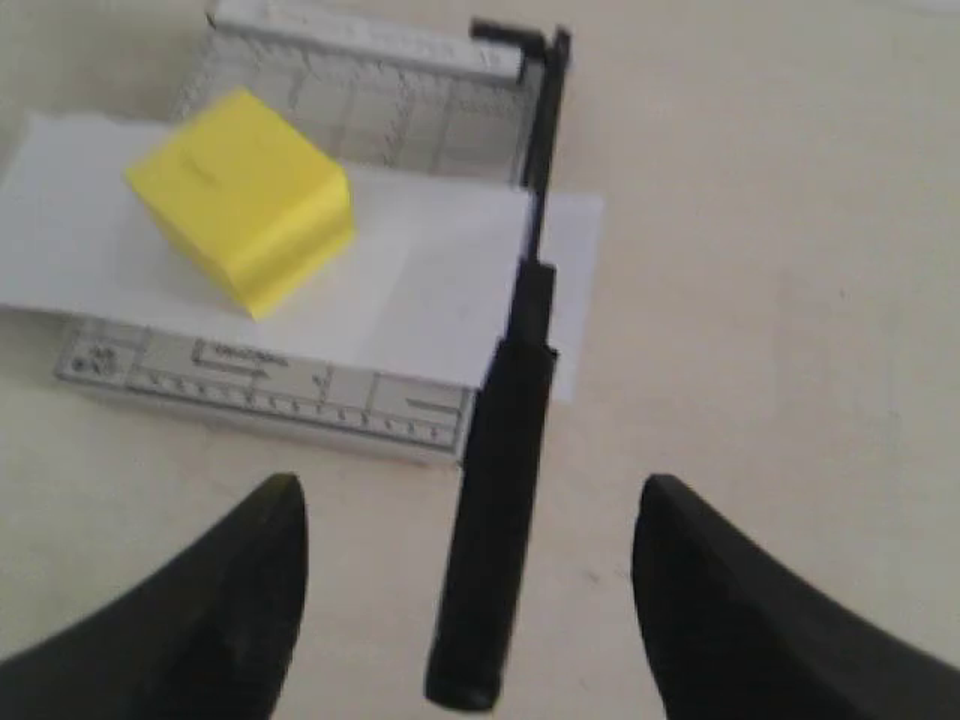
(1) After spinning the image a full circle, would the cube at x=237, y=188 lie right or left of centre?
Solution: left
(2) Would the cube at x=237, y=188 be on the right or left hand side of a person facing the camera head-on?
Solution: right
